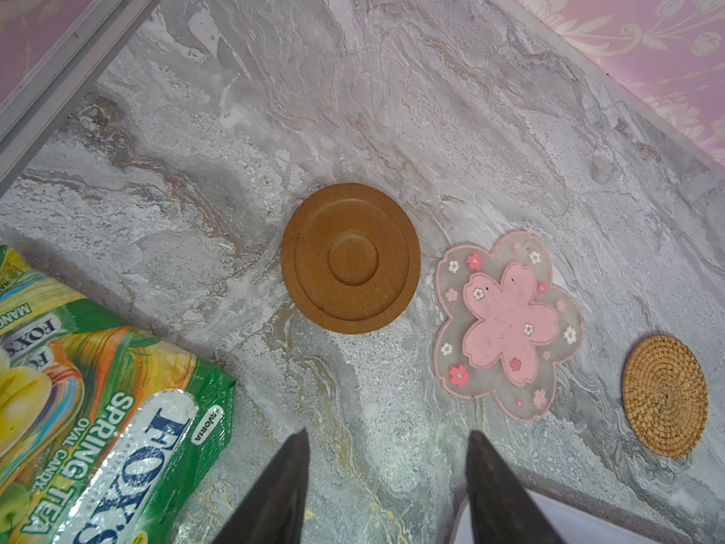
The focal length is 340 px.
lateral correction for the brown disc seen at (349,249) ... left
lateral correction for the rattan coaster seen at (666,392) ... right
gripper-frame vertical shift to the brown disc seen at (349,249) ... 2.8 centimeters down
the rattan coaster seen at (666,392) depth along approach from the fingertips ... 17.9 centimeters
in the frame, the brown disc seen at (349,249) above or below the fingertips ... above
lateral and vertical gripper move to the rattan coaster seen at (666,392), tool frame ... 27.4 centimeters right / 17.5 centimeters down
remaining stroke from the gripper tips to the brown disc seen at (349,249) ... 17.6 centimeters
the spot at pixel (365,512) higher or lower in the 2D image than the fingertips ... lower
